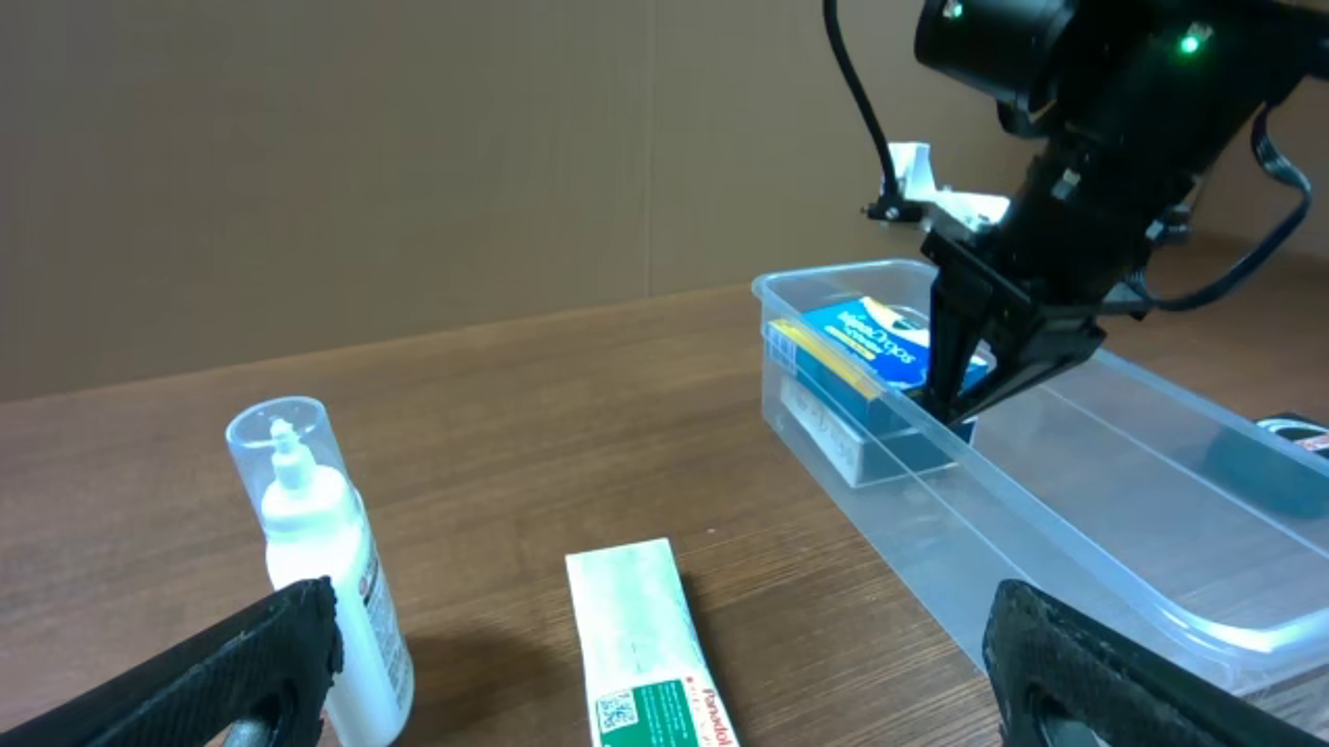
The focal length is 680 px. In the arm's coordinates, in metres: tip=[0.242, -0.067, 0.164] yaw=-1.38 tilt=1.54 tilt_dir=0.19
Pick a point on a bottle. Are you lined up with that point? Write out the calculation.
Bottle: pixel (279, 434)
Where the gripper would land if it went straight down: below the image
Error right in the image ~ -0.120 m
Error up in the image ~ 0.108 m
Image right, in the arm's axes = (cos(yaw), sin(yaw)) = (cos(-1.38), sin(-1.38)) = (0.190, -0.982)
Image up, in the arm's axes = (-sin(yaw), cos(yaw)) = (0.982, 0.190)
Move = error right * image right + error up * image up = -0.120 * (0.190, -0.982) + 0.108 * (0.982, 0.190) = (0.083, 0.138) m
Target = tip + move = (0.242, -0.067) + (0.083, 0.138) = (0.325, 0.071) m
Distance to move = sqrt(0.083**2 + 0.138**2) = 0.161 m
Lined up (within 0.02 m)? 0.161 >= 0.02, so no
